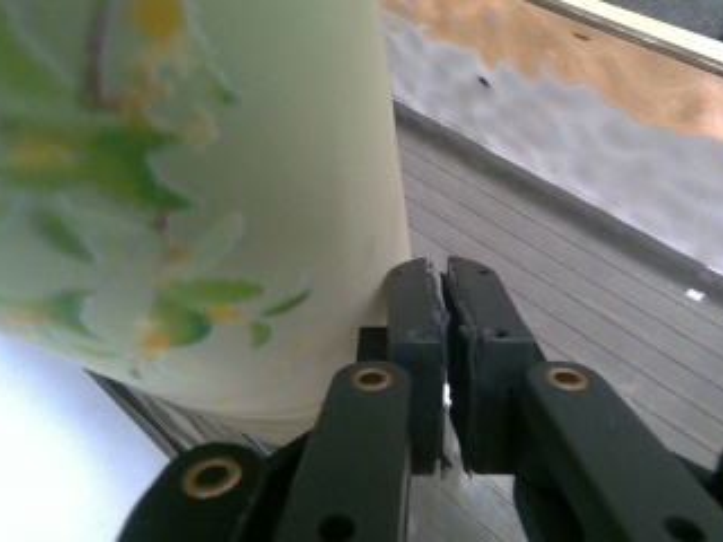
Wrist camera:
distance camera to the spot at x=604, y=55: 13.9 cm
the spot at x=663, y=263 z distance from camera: 17.5 cm
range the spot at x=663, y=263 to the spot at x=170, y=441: 18.9 cm
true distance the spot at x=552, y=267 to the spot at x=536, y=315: 2.1 cm
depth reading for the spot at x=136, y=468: 17.3 cm
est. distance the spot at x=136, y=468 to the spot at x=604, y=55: 20.1 cm
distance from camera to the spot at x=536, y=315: 17.4 cm
